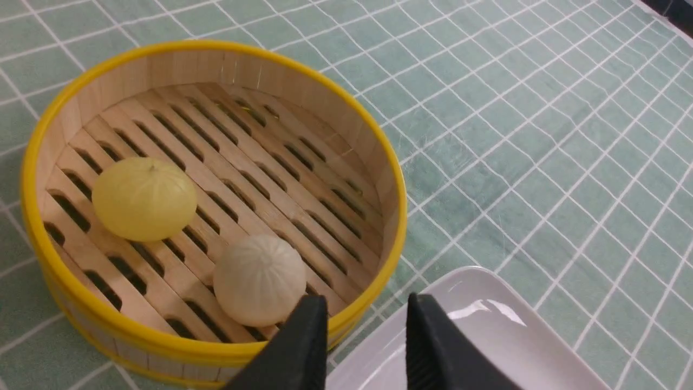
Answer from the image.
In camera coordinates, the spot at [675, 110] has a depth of 63.1 cm.
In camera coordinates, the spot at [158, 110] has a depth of 35.1 cm.
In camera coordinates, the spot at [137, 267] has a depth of 28.7 cm.
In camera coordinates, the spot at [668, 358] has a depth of 40.5 cm.
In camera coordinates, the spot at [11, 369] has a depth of 26.2 cm.
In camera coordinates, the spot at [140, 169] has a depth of 28.2 cm.
